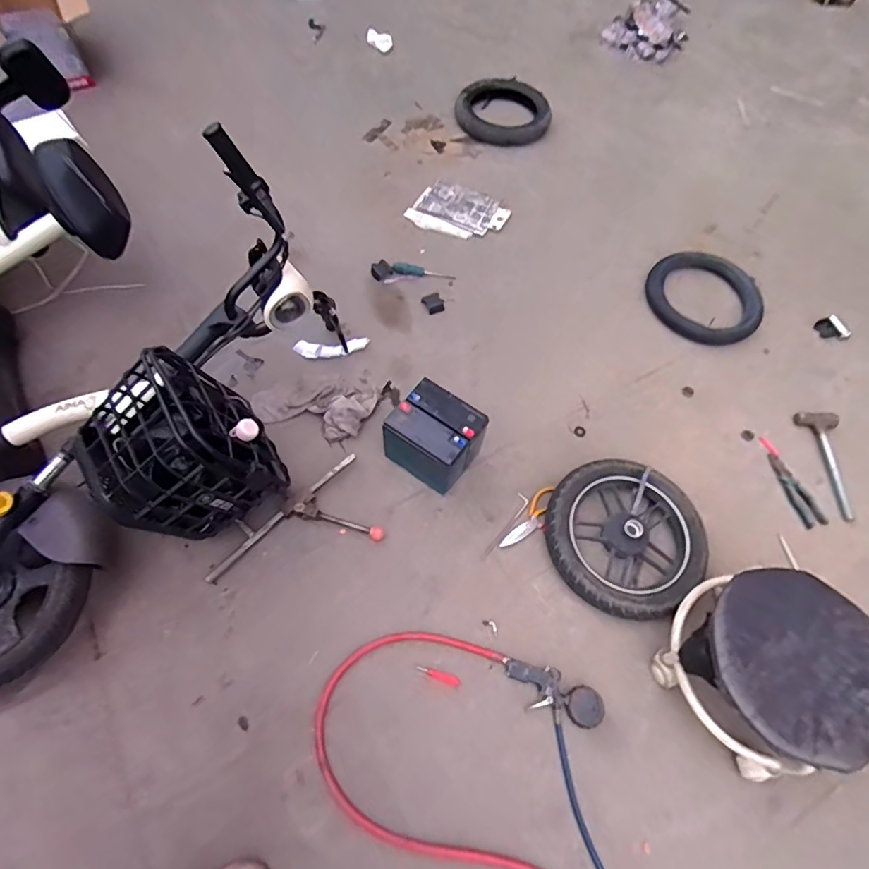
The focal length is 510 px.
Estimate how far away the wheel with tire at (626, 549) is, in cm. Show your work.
Edges: (544, 539), (707, 539)
True size across the view: about 35.9 cm
Apparent size = 707 - 544 = 163 px
Depth = focal length * true size / apparent size = 510 * 35.9 / 163 = 112.3 cm
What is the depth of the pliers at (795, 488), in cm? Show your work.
Edges: (768, 453), (815, 524)
True size across the view: about 20.5 cm
Apparent size = sqrt((815 - 768)^2 + (524 - 453)^2) = 85 px
Depth = focal length * true size / apparent size = 510 * 20.5 / 85 = 123.0 cm
